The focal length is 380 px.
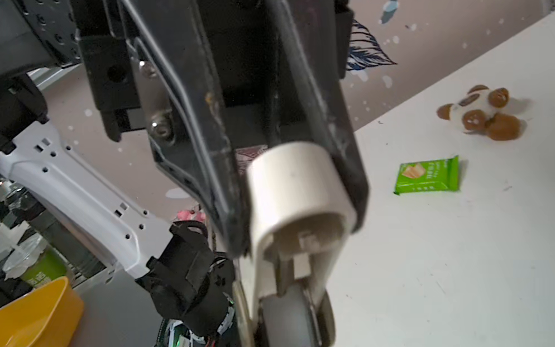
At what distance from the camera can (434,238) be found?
1.515 feet

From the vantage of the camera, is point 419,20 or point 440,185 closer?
point 440,185

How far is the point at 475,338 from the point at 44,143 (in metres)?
0.474

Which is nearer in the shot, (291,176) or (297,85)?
(291,176)

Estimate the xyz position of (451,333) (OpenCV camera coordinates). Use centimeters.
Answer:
(16.8, 14.4, 37.7)

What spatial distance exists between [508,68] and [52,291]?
35.24 inches

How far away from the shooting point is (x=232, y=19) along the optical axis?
12.5 centimetres

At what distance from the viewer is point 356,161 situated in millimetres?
84

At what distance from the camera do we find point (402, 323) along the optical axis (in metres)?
0.407

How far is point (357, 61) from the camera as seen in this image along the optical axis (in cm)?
73.3

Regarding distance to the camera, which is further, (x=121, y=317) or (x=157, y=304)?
(x=121, y=317)

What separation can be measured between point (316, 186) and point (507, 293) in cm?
38.8

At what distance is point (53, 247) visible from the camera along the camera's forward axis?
785 mm

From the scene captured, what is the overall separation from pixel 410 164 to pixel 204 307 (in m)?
0.340

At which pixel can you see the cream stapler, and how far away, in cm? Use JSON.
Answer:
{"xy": [295, 196], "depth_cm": 7.2}

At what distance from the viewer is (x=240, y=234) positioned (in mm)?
77

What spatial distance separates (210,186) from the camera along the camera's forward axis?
0.264ft

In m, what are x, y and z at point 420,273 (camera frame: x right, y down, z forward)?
(0.162, 0.105, 0.438)
